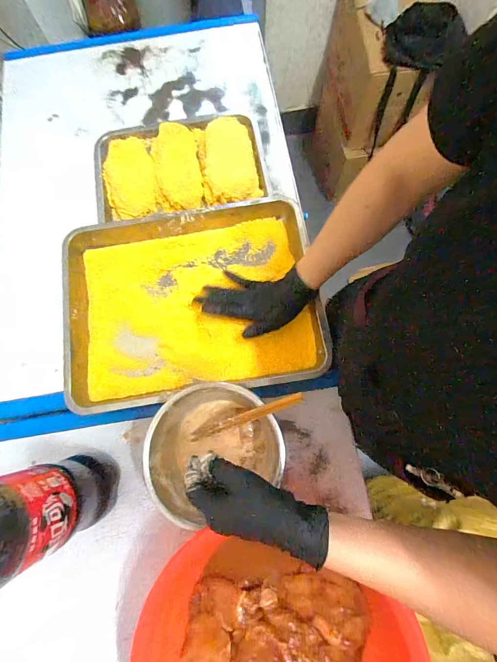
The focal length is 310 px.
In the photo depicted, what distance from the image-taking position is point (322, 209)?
1.707 meters

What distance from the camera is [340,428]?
529mm

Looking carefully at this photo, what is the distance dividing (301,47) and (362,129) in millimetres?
504

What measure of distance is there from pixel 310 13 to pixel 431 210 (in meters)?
1.477

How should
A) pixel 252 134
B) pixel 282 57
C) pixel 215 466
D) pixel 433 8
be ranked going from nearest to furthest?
1. pixel 215 466
2. pixel 252 134
3. pixel 433 8
4. pixel 282 57

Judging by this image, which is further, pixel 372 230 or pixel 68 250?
pixel 68 250

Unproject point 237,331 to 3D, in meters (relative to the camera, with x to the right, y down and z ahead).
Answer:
(-0.020, 0.001, 0.543)

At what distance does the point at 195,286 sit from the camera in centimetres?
60.2

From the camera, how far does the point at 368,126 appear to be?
1283 millimetres

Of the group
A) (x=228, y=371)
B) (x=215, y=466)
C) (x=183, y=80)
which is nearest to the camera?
(x=215, y=466)

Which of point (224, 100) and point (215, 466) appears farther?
point (224, 100)

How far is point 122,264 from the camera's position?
0.604m

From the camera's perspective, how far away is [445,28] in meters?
1.047

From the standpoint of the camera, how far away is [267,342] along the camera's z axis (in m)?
0.534

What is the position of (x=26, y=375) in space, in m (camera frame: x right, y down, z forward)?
(-0.409, 0.082, 0.575)

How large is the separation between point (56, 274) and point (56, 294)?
70 millimetres

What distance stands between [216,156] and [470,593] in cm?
72.8

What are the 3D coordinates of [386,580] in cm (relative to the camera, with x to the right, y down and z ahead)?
(12.4, 22.4, 28.0)

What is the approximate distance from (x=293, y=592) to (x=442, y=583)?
276 mm

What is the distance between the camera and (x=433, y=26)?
41.69 inches

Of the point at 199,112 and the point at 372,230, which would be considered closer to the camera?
the point at 372,230

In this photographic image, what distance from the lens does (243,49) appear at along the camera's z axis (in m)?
0.760

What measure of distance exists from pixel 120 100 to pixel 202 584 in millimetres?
984
